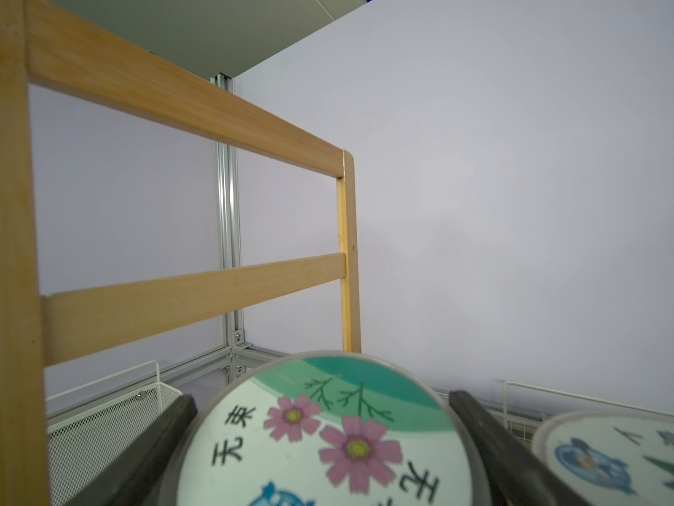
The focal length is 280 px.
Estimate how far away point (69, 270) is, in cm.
39.4
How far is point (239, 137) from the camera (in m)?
0.143
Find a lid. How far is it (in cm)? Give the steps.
Position in the image: (330, 429)
Opposite edges: (189, 428), (464, 428)
Size in the image = 464 - 189 = 275 px
Actual size ≈ 7.9 cm
Depth = focal length * actual size / size in the image = 280 * 7.9 / 275 = 8.0 cm
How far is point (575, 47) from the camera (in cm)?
30.5
